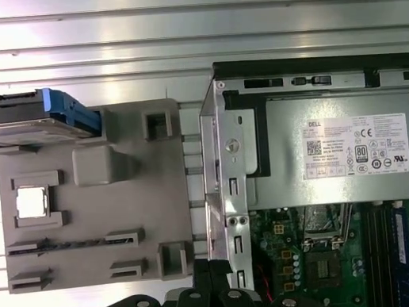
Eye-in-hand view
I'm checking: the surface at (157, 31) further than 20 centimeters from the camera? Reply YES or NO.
YES
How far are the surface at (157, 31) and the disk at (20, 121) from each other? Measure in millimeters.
220 millimeters
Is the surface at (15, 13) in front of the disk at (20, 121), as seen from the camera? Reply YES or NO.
NO
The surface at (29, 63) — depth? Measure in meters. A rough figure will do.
Its depth is about 0.37 meters.
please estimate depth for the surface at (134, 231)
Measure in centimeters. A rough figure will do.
I'd estimate 35 centimeters.
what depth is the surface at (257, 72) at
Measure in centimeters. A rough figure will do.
That's 21 centimeters.
